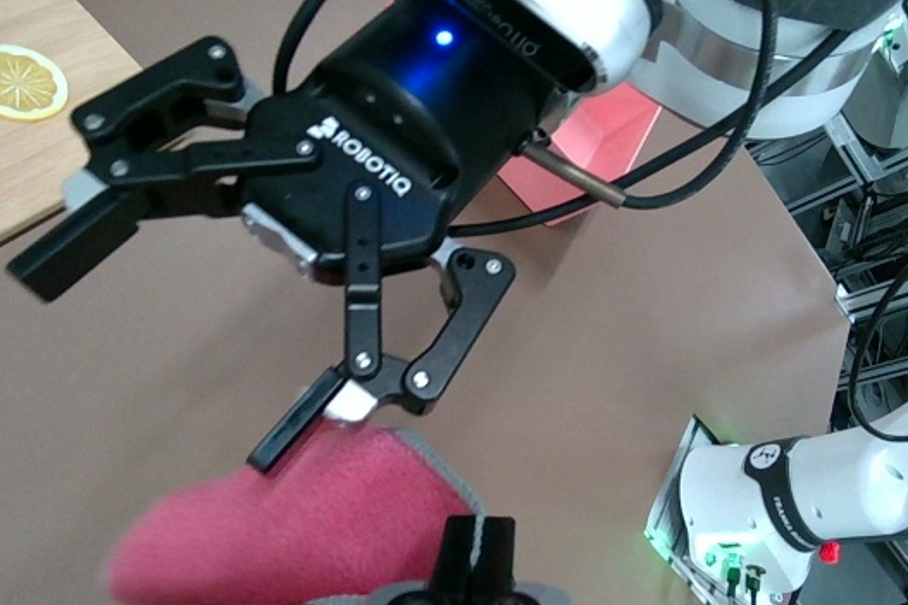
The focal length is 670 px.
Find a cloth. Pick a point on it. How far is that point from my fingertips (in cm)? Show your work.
Where the fingertips would meet: at (478, 556), depth: about 16.4 cm
Cloth: at (292, 531), depth: about 18.2 cm
Ahead = object depth - fingertip depth = 18.2 - 16.4 = 1.8 cm
Right of the fingertips: about -5.2 cm
Down from the fingertips: about 0.0 cm
Total distance = sqrt(ahead^2 + right^2 + down^2) = sqrt(1.8^2 + (-5.2)^2 + 0.0^2) = 5.5 cm
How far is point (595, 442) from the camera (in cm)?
76.5
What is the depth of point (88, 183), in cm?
20.4
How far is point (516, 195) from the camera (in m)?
0.805
